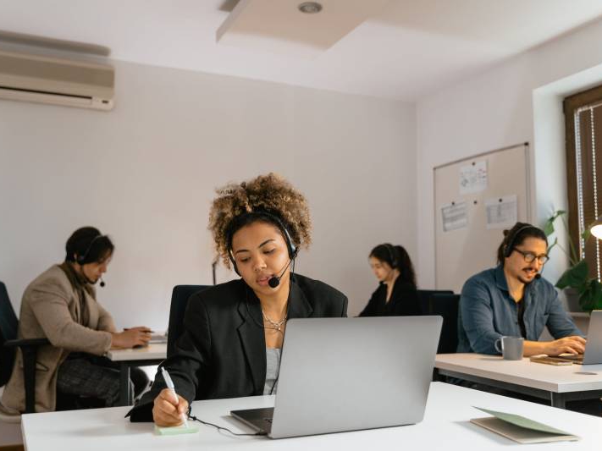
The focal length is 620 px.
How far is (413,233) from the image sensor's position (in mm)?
5426

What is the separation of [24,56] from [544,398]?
3709mm

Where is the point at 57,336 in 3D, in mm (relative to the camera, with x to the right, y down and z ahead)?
(-1106, 503, 2780)

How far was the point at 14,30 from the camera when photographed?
392 centimetres

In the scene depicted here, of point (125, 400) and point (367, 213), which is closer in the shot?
point (125, 400)

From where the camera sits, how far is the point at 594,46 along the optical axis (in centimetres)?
379

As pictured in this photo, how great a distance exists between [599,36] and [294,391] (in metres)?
3.51

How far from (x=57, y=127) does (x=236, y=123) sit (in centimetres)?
131

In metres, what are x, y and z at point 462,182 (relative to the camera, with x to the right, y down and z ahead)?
(1.27, -0.34, 4.89)

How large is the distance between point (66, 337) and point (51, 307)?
17cm

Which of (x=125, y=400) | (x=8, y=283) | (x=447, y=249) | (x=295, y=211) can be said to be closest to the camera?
(x=295, y=211)

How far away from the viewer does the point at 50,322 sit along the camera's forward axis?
9.18 feet

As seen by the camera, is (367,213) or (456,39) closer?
(456,39)

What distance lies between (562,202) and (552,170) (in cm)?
23

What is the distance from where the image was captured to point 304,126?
5041 mm

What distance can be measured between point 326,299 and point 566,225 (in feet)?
9.80

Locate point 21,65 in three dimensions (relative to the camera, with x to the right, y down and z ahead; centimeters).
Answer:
(-183, -105, 400)

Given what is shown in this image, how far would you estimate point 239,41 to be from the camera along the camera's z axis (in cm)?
382

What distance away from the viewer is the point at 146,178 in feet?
14.6

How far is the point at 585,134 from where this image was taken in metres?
4.18

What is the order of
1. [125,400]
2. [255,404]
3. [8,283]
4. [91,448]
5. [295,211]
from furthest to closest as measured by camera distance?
1. [8,283]
2. [125,400]
3. [295,211]
4. [255,404]
5. [91,448]

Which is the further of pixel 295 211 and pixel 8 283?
pixel 8 283

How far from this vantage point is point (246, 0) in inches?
131
